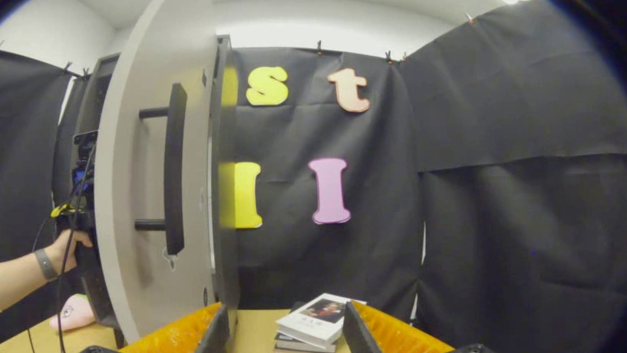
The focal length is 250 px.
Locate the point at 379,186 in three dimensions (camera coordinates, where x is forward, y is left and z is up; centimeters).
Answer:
(86.9, -24.0, -3.7)

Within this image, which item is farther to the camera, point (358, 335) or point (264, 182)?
point (264, 182)

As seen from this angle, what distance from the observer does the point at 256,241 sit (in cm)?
86.1

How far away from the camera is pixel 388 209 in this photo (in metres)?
0.855

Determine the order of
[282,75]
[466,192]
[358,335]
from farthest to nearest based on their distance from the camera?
[282,75] > [466,192] > [358,335]

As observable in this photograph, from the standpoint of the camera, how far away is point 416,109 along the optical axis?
87.8cm

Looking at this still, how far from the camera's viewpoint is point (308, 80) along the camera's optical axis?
3.203ft

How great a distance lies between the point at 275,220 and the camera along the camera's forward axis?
0.872 metres

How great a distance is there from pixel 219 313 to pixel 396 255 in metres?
0.833

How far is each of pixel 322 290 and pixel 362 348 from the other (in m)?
0.821

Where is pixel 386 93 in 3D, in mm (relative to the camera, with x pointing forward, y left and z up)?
(930, -304, 394)

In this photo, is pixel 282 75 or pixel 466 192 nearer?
pixel 466 192

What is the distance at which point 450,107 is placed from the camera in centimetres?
71.2

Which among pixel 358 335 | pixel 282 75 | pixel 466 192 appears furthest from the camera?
pixel 282 75

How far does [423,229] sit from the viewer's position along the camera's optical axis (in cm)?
84.2

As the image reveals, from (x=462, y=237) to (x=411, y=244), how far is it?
213 millimetres

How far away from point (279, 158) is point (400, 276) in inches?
27.12

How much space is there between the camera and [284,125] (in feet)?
3.106

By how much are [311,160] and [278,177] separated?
0.141 metres

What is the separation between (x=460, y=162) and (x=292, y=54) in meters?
0.843

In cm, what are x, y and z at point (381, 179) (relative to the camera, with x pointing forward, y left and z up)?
(87.4, -24.7, -0.6)

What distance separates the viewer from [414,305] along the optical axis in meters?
0.802

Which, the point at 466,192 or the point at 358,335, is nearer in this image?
the point at 358,335
